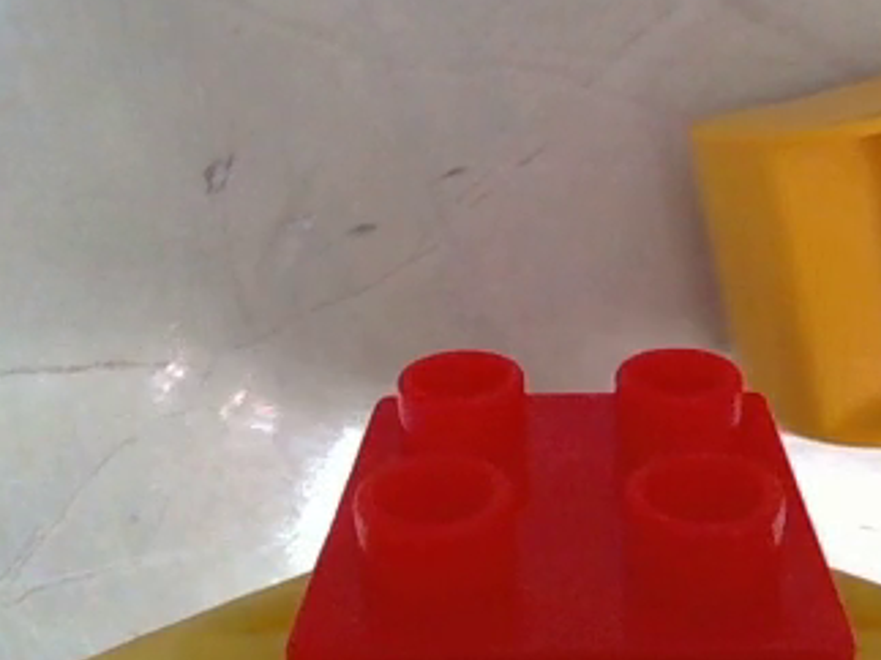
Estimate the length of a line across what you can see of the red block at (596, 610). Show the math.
Physical size ≈ 2.8 cm
Edge pixels: (301, 610), (841, 610)
Size in the image = 841 − 301 = 540 px
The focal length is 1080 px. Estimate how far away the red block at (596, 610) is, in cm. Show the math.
Distance = focal length × physical size ÷ size in the image = 1080 × 2.8 ÷ 540 = 5.6 cm
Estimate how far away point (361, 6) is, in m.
0.111
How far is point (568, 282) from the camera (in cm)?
11.9
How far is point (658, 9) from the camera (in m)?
0.111
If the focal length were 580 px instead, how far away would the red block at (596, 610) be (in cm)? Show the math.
Distance = focal length × physical size ÷ size in the image = 580 × 2.8 ÷ 540 = 3.0 cm
